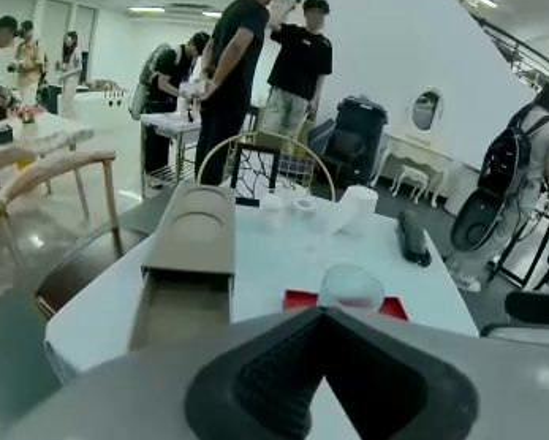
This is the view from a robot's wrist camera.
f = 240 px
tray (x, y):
(299, 298)
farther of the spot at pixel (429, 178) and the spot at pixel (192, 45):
the spot at pixel (429, 178)
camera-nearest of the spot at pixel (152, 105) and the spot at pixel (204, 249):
the spot at pixel (204, 249)
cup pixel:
(353, 285)
